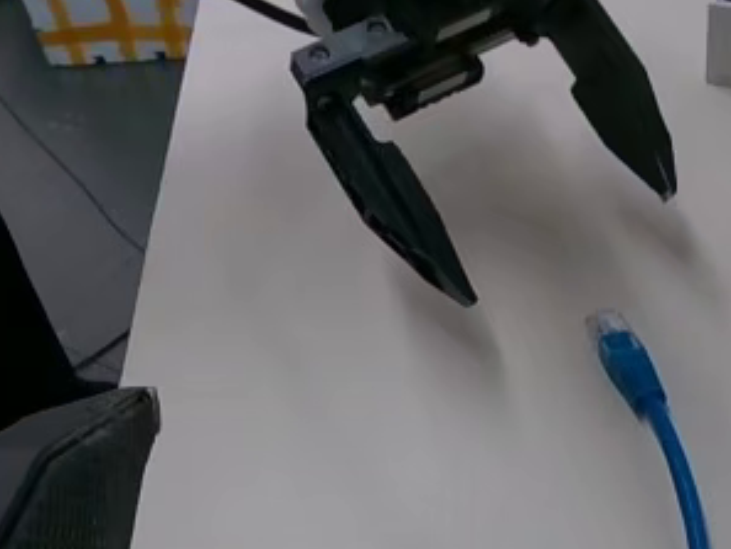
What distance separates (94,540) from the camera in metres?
0.08

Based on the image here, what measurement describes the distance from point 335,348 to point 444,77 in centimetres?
9.6

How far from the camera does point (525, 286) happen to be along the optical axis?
33.3 centimetres

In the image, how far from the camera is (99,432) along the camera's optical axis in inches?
3.38

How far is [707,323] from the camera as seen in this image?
304 mm

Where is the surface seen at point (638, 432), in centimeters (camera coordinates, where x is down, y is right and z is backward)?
(4.6, 7.9, -27.9)

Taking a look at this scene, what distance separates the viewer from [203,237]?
390mm

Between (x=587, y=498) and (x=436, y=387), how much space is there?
0.208 ft

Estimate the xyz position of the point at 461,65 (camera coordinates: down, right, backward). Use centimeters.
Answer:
(-6.6, 3.0, -31.0)

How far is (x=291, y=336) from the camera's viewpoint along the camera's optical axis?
13.37 inches

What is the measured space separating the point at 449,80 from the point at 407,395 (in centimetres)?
10.1

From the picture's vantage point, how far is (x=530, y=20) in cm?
31.1

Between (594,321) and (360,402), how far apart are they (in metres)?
0.08

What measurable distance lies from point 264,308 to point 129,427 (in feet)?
0.85

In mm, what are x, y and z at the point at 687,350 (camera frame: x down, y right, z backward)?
(24, 100, -298)

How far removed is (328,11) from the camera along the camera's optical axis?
12.07 inches

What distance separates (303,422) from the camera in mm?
309

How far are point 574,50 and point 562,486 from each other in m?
0.14
